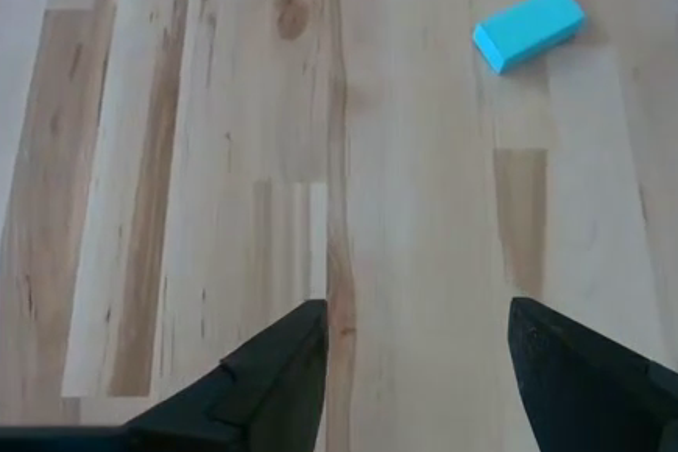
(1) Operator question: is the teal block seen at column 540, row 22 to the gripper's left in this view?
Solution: Nope
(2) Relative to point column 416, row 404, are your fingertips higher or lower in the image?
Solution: Higher
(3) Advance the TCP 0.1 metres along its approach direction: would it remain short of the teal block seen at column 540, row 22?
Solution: Yep
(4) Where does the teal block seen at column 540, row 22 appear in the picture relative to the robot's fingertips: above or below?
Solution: Above
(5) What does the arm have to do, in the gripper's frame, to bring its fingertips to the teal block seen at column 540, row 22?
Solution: 0.085 metres to the right, 0.073 metres up, 0.228 metres forward
